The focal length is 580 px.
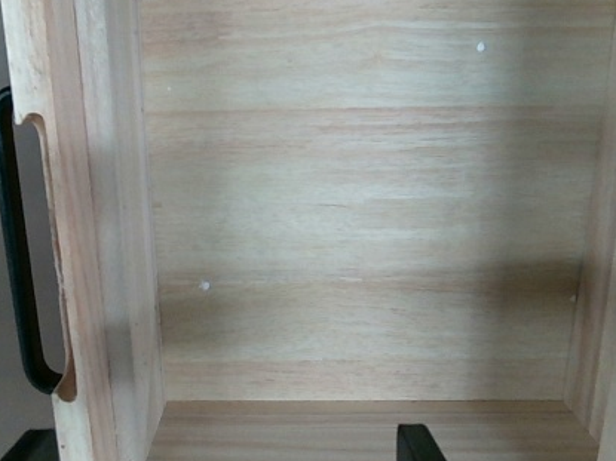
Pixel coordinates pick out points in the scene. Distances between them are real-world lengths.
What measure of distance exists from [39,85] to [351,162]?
0.175 meters

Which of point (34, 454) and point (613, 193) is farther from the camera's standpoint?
point (613, 193)

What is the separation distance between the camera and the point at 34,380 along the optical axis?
0.994 ft

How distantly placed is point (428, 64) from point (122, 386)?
9.34 inches

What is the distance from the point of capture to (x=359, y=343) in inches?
14.44

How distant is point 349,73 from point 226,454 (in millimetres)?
226

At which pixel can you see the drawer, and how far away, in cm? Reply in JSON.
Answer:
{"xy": [368, 188], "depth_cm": 33.9}

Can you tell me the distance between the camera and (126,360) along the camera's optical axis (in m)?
0.289

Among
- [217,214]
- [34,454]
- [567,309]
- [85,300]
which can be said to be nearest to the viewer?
[34,454]

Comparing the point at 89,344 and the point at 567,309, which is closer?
the point at 89,344

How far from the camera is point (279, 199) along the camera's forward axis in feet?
1.108

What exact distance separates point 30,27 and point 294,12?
0.143m

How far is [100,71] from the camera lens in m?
0.249

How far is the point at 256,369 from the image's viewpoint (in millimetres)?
369

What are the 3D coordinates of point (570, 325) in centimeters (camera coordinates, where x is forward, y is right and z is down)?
(37.0, 16.3, 5.9)

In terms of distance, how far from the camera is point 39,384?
304 millimetres

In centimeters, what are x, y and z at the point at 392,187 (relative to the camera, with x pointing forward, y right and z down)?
(34.0, 4.9, -2.5)

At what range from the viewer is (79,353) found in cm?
25.4
